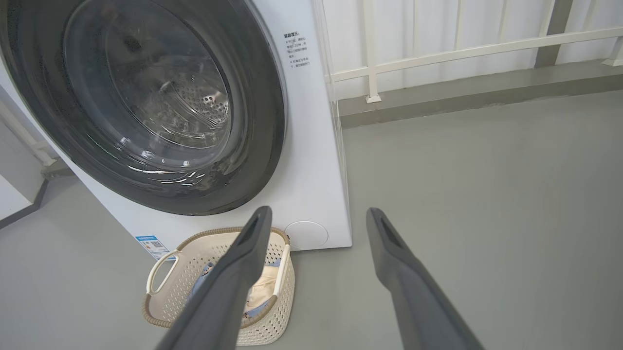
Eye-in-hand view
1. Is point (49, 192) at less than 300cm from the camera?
yes
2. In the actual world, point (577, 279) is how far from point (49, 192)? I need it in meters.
2.287
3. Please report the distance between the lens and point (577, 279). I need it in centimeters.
42.3
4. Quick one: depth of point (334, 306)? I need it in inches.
19.5
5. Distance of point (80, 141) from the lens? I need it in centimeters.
43.8
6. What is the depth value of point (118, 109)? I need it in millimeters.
458
